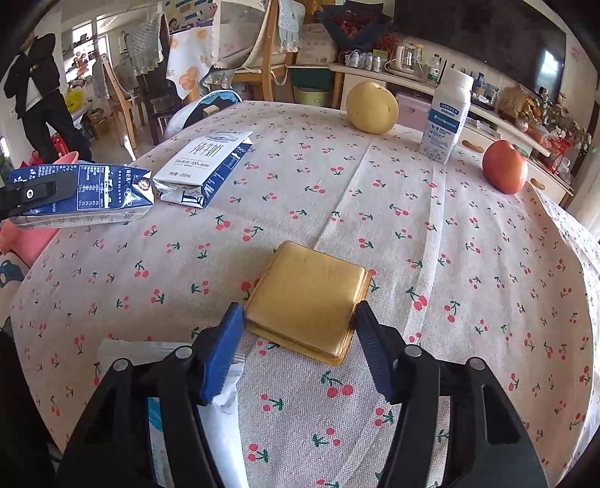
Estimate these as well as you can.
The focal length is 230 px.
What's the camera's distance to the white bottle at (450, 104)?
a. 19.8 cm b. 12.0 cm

a.

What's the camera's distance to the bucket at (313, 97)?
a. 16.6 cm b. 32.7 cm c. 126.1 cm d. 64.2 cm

c.

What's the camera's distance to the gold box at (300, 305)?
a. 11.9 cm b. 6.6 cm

a.

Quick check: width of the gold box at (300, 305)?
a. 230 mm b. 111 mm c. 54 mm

c.

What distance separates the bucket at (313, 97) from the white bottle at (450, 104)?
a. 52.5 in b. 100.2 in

a.

